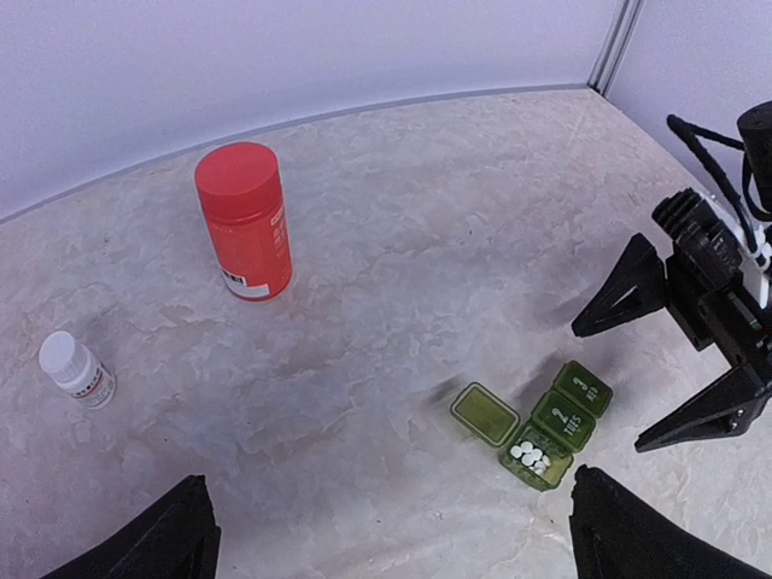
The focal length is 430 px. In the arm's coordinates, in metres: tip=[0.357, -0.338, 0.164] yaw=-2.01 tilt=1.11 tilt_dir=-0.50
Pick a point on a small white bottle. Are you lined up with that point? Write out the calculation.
Small white bottle: pixel (76, 369)
Spot straight below the gripper: (364, 540)
Offset right in the picture: about -0.179 m
Offset up in the picture: about 0.074 m
Picture right, in the arm's axes = (cos(yaw), sin(yaw)) = (cos(-2.01), sin(-2.01)) = (-0.425, -0.905)
Picture up, in the arm's axes = (-sin(yaw), cos(yaw)) = (0.905, -0.425)
Move = offset right * picture right + offset up * picture up = -0.179 * (-0.425, -0.905) + 0.074 * (0.905, -0.425) = (0.143, 0.131) m
Goal = tip + move = (0.357, -0.338) + (0.143, 0.131) = (0.500, -0.207) m
Distance to move = sqrt(0.143^2 + 0.131^2) = 0.194 m
Lined up (within 0.02 m)? 0.194 >= 0.02, so no
